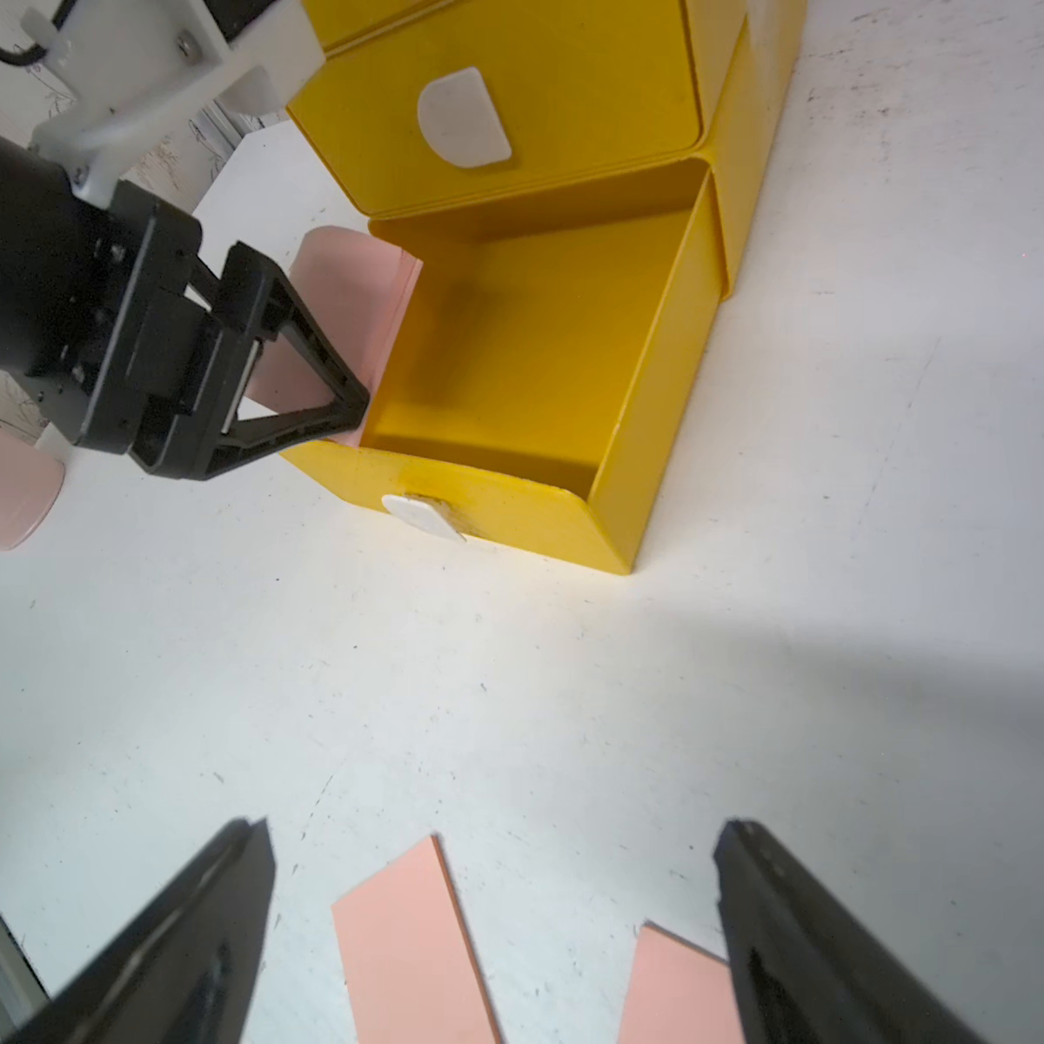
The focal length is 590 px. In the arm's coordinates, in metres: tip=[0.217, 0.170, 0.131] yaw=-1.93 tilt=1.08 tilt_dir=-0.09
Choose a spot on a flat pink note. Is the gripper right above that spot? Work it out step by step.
Flat pink note: pixel (407, 940)
Spot straight below the gripper: (656, 883)
Offset right in the picture ≈ -0.093 m
Offset up in the picture ≈ -0.017 m
Picture right, in the arm's axes = (cos(yaw), sin(yaw)) = (cos(-1.93), sin(-1.93)) = (-0.352, -0.936)
Picture up, in the arm's axes = (-sin(yaw), cos(yaw)) = (0.936, -0.352)
Move = offset right * picture right + offset up * picture up = -0.093 * (-0.352, -0.936) + (-0.017) * (0.936, -0.352) = (0.017, 0.093) m
New position = tip + move = (0.217, 0.170) + (0.017, 0.093) = (0.234, 0.263) m
Length of the move = sqrt(0.017^2 + 0.093^2) = 0.095 m
Lined up (within 0.02 m)? 0.095 >= 0.02, so no
